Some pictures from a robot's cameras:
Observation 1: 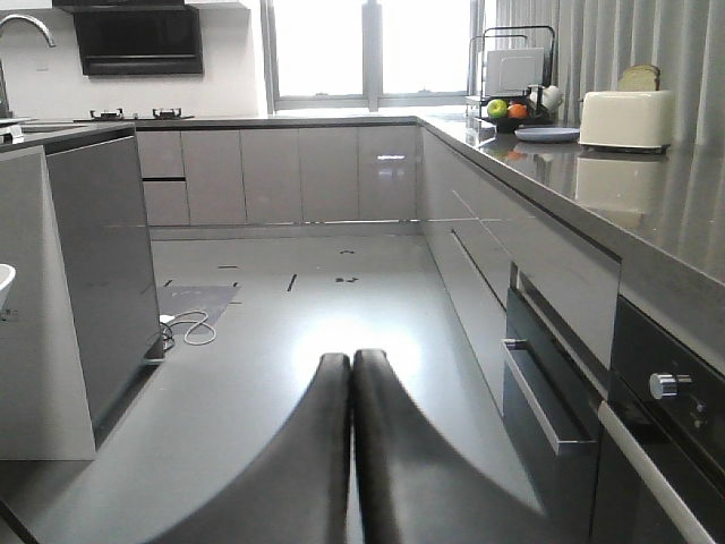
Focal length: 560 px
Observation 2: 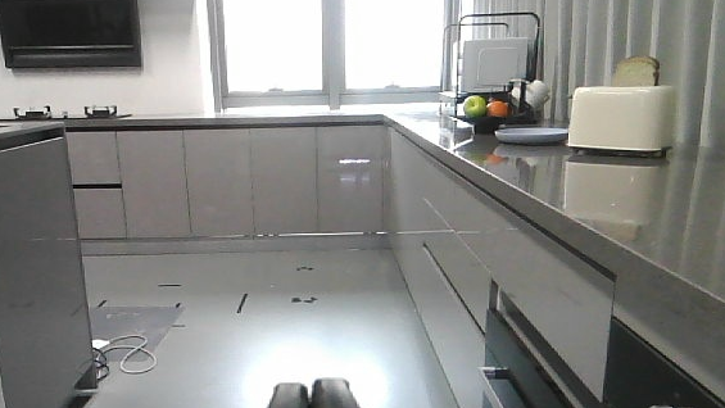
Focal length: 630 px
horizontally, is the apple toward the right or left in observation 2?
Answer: right
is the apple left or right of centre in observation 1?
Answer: right
